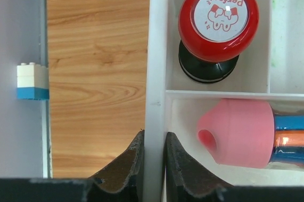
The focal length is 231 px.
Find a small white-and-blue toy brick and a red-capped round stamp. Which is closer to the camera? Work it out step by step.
Small white-and-blue toy brick: pixel (33, 80), depth ≈ 38.9 cm
Red-capped round stamp: pixel (218, 17), depth ≈ 9.7 cm
Compare the depths: 9.7 < 38.9
Closer: red-capped round stamp
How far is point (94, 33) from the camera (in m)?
0.39
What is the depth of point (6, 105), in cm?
36.7
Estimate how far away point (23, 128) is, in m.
0.41
